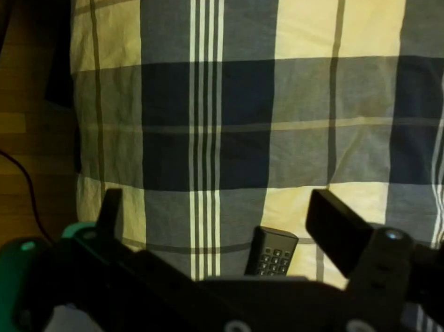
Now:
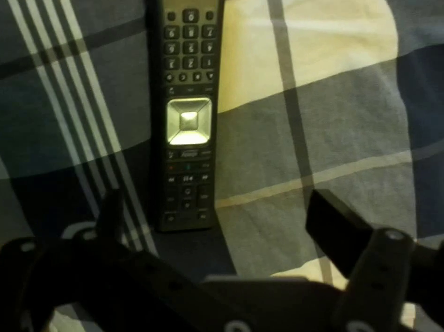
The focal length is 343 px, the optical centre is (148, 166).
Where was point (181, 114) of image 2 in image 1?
hidden
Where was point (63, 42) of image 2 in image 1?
[209, 246]
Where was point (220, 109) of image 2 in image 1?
hidden
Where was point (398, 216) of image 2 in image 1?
out of view
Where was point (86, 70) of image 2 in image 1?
[215, 261]
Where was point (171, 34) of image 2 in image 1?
[266, 258]
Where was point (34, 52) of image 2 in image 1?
[193, 246]
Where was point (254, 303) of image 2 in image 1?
on the gripper
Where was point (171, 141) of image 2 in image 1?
hidden
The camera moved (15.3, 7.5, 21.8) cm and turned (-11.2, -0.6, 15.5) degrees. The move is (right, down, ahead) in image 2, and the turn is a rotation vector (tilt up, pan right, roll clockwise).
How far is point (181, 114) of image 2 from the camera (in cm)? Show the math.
Match in image 1: hidden, so can't triangulate
Estimated depth ~ 24.7 cm
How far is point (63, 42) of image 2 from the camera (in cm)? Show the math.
Match in image 1: (209, 246)
Lens distortion: small
Without the rotation = (209, 246) rotated by (11.2, 0.6, -15.5) degrees = (221, 159)
Parallax in x = 221 - 63 = 158 px
Pixels from centre = 221 - 148 = 73 px
Depth = (focal length * move right - pixels from centre * move ahead) / parallax = (343 * 15.3 - 73 * 21.8) / 158 = (5247.9 - 1591.4) / 158 = 3656.5 / 158 = 23.1 cm
